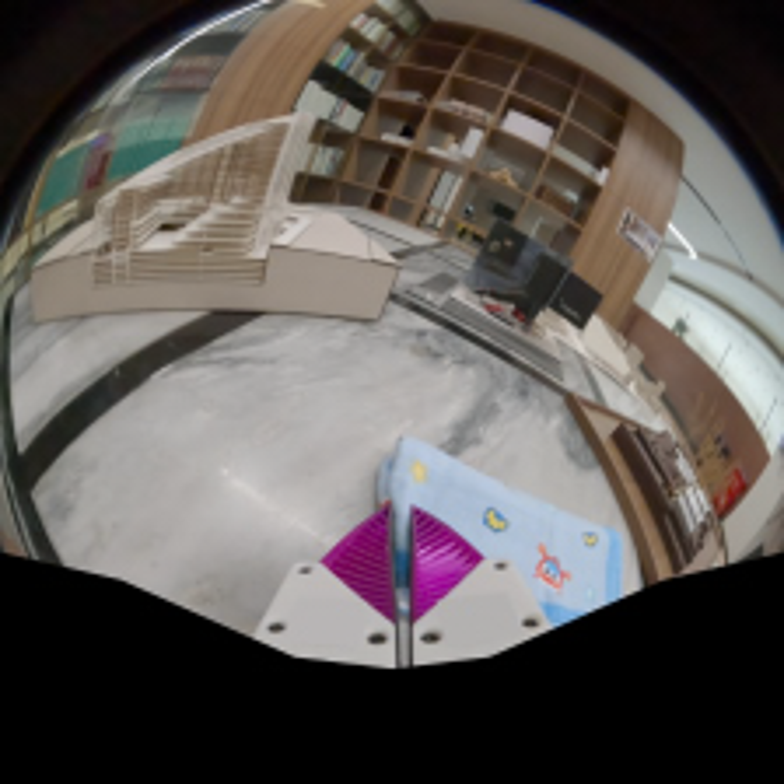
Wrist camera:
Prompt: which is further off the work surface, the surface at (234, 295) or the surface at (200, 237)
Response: the surface at (200, 237)

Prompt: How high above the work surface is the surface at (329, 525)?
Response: about 0.0 cm

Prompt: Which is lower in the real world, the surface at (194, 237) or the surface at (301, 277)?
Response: the surface at (301, 277)

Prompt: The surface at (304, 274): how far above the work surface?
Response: about 5.5 cm

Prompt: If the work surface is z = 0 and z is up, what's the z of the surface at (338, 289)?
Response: about 4.1 cm

